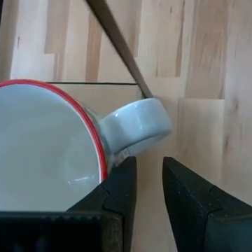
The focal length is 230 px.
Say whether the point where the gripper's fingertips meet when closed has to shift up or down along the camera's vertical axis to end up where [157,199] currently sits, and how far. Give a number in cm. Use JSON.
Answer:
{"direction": "down", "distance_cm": 5.3}

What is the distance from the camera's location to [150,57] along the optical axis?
0.790 ft

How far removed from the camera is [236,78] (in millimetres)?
217

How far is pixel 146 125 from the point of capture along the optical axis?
9.3cm

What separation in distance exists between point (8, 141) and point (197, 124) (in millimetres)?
168

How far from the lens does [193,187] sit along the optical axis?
0.238 feet

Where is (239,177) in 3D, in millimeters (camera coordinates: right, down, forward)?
(106, 48, 207)

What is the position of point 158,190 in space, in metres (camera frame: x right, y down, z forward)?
(0.033, 0.065, 0.225)

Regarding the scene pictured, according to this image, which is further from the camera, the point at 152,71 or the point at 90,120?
the point at 152,71

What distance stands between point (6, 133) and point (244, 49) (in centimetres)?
21.8

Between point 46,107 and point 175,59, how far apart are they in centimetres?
16.4

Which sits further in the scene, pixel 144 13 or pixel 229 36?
pixel 144 13

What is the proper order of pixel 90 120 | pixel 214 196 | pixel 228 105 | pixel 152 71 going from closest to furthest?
pixel 214 196 < pixel 90 120 < pixel 228 105 < pixel 152 71

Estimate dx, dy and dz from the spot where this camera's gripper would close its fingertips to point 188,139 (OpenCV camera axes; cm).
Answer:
(4.9, -0.7, 11.3)

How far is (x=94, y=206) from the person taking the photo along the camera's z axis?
0.061m

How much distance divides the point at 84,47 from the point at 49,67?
0.048 meters

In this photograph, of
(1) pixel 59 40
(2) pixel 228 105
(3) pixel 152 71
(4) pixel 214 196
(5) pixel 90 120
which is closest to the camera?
(4) pixel 214 196

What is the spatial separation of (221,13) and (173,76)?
0.261 feet

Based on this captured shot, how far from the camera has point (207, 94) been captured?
0.728 feet

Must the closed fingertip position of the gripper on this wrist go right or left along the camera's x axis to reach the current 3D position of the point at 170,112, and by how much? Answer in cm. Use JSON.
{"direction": "right", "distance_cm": 3.3}

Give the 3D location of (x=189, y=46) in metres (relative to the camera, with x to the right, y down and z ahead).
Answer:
(0.066, -0.082, 0.231)

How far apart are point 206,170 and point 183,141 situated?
0.114ft

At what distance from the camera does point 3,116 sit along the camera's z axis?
109 mm

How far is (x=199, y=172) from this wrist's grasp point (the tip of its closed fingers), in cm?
12.5

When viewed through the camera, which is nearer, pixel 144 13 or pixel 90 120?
pixel 90 120

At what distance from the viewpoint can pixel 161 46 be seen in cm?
23.9

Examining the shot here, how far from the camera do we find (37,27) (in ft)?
0.918
